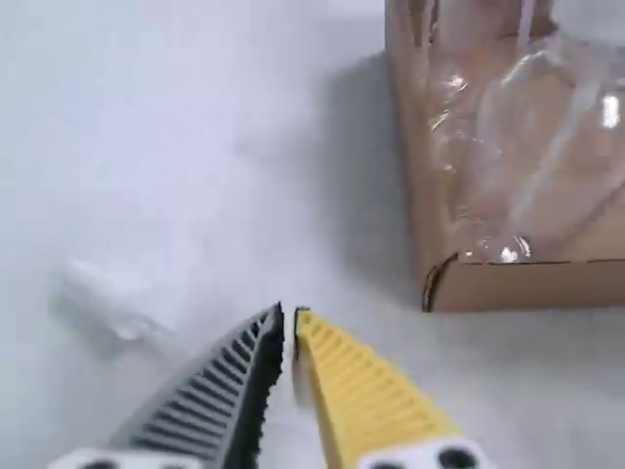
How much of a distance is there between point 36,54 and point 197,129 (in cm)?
11.4

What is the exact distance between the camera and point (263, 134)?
0.225 m

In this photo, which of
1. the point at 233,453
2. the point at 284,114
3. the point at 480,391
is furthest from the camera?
the point at 284,114

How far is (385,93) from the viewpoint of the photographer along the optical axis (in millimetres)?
232

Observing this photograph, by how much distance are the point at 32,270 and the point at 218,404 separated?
14.7cm

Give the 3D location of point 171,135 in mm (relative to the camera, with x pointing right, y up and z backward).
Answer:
(-67, 49, -229)

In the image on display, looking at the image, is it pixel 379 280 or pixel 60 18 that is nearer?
pixel 379 280

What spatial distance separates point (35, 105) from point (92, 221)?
3.35 inches

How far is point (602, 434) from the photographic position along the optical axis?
0.515ft

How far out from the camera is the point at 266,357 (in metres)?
0.114

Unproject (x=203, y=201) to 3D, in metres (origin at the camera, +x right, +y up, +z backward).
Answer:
(-0.047, 0.014, -0.210)

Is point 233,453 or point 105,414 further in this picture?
point 105,414

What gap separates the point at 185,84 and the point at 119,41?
0.175 ft

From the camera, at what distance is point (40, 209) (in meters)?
0.213

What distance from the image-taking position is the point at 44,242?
20.4 cm

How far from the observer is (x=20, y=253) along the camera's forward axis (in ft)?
0.663

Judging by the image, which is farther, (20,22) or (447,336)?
(20,22)

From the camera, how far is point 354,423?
9.0 cm

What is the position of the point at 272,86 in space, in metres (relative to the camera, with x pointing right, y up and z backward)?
(-0.016, 0.078, -0.239)

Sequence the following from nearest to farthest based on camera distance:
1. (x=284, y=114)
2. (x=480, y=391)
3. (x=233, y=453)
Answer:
(x=233, y=453) → (x=480, y=391) → (x=284, y=114)

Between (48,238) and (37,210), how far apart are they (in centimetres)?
1.8

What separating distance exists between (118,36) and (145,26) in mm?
16

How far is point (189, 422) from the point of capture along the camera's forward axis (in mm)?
88
